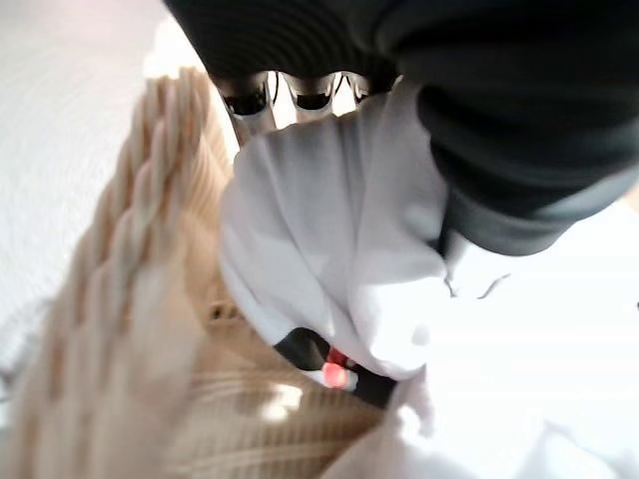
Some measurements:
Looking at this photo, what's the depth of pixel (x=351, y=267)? 8.7 cm.
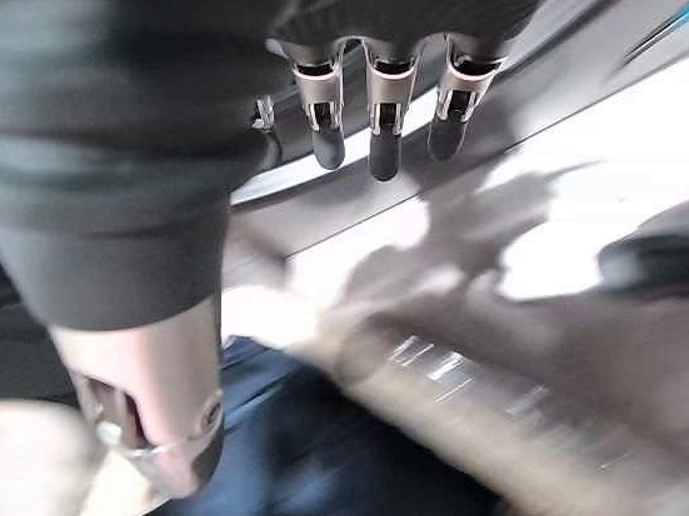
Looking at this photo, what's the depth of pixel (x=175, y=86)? 5.0 cm.
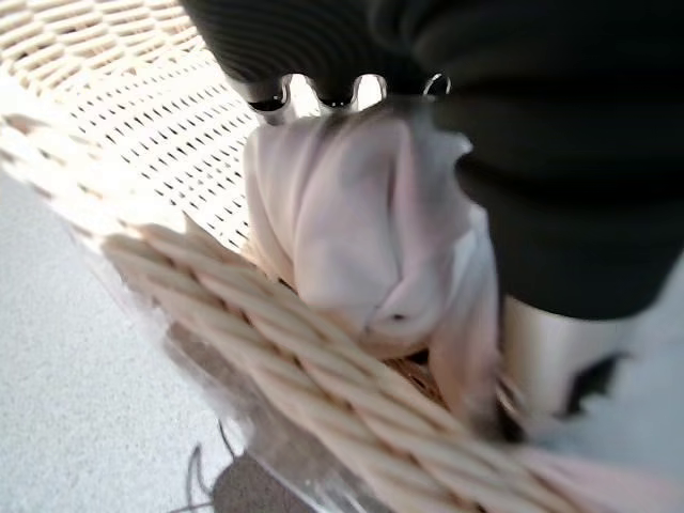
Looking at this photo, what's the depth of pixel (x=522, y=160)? 5.1 cm.
